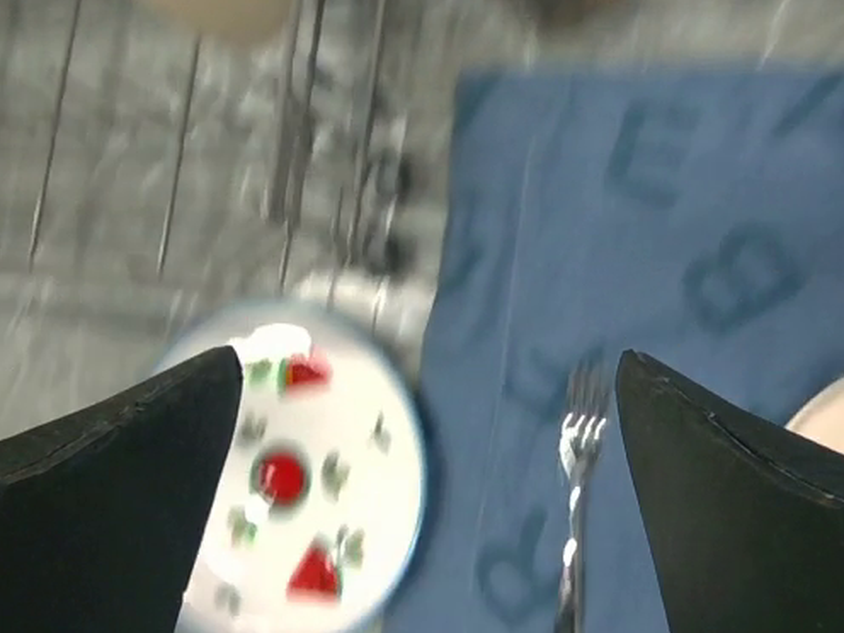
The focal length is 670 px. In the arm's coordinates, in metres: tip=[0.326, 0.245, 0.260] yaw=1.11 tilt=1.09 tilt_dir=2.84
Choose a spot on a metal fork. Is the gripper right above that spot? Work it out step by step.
Metal fork: pixel (589, 383)
Going straight down, the gripper lands at: (565, 399)
Error right in the image ≈ 0.014 m
Error up in the image ≈ 0.008 m
Image right, in the arm's axes = (cos(yaw), sin(yaw)) = (cos(1.11), sin(1.11)) = (0.445, 0.896)
Image up, in the arm's axes = (-sin(yaw), cos(yaw)) = (-0.896, 0.445)
Move = error right · image right + error up · image up = 0.014 · (0.445, 0.896) + 0.008 · (-0.896, 0.445) = (-0.001, 0.016) m
Goal = tip + move = (0.326, 0.245) + (-0.001, 0.016) = (0.325, 0.261) m
Distance to move = √((-0.001)² + 0.016²) = 0.016 m
Lined up (within 0.02 m)? 0.016 < 0.02, so yes
